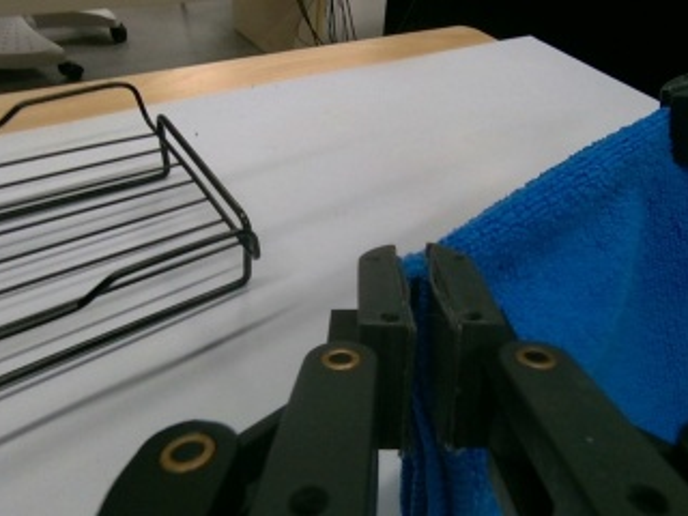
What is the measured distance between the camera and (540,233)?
11.8 centimetres

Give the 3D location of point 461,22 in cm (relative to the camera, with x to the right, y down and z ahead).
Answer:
(34.7, -69.5, 135.9)

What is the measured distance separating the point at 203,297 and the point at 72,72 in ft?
5.443

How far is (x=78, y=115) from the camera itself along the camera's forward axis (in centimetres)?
37.6

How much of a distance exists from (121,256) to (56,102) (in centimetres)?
21.2

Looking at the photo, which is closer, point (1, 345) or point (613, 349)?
point (613, 349)

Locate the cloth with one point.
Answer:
(596,312)

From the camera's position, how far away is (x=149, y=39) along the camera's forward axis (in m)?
1.840

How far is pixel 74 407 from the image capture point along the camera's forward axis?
195 mm

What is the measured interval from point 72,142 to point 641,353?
1.136 ft

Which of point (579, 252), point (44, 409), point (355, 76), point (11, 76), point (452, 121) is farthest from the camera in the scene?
point (11, 76)

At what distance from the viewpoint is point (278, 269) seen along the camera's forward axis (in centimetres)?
26.1

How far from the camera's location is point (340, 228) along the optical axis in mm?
290

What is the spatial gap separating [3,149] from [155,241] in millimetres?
136

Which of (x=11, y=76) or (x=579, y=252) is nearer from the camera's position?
(x=579, y=252)

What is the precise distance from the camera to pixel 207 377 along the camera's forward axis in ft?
0.691

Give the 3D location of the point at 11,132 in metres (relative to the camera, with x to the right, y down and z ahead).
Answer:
(-0.245, -0.093, 0.353)

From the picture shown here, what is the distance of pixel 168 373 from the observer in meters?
0.210
